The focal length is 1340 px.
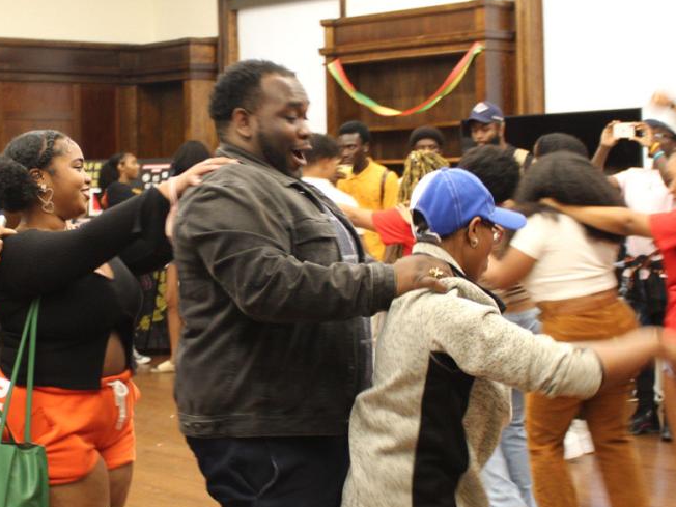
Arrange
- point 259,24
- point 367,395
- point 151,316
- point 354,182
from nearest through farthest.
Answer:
1. point 367,395
2. point 354,182
3. point 151,316
4. point 259,24

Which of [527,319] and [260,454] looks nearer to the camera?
[260,454]

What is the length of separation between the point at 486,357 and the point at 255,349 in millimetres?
490

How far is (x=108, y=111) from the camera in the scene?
41.1 feet

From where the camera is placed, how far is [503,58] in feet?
32.8

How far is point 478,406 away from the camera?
8.22ft

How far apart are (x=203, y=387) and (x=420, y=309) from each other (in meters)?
0.49

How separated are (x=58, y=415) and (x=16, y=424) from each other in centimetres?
10

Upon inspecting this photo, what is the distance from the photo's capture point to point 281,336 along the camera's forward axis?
8.58ft

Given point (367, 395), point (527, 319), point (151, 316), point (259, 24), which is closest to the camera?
point (367, 395)

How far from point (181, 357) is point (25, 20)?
9821 millimetres

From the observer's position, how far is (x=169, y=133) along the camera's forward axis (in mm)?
12598

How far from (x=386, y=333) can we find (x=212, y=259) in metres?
0.35

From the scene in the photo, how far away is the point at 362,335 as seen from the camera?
8.98 feet

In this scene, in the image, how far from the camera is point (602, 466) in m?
4.78

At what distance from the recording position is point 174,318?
750 centimetres

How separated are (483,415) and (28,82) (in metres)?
9.95

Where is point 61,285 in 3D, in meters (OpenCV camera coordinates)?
(-0.60, 0.07, 2.89)

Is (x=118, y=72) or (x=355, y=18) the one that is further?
(x=118, y=72)

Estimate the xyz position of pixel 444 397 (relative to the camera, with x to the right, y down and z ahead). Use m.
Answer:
(0.19, 0.26, 2.44)

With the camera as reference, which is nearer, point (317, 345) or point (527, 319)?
point (317, 345)

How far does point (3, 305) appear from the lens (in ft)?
9.73

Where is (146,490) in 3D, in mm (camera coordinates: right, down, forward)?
(-855, 1061, 5960)
